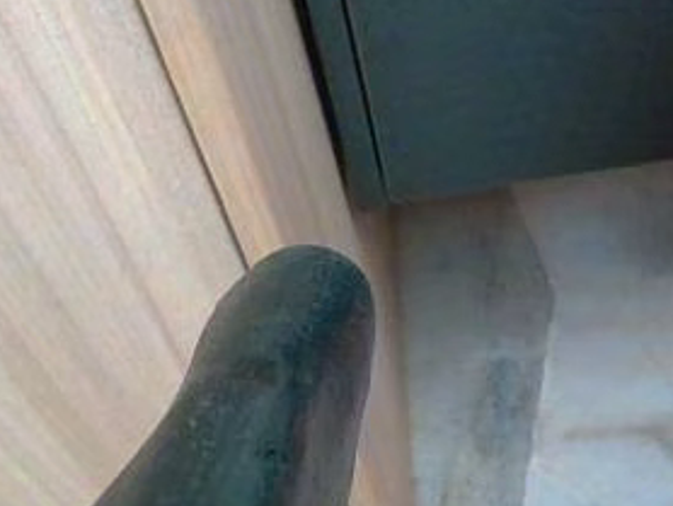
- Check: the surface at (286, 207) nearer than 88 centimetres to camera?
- yes
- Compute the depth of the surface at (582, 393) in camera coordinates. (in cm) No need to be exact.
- 72 centimetres
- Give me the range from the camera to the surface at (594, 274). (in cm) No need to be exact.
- 80 centimetres
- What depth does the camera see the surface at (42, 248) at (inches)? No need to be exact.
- 14 inches
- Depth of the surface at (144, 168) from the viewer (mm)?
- 328 millimetres
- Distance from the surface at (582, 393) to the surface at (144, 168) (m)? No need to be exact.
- 0.48 metres
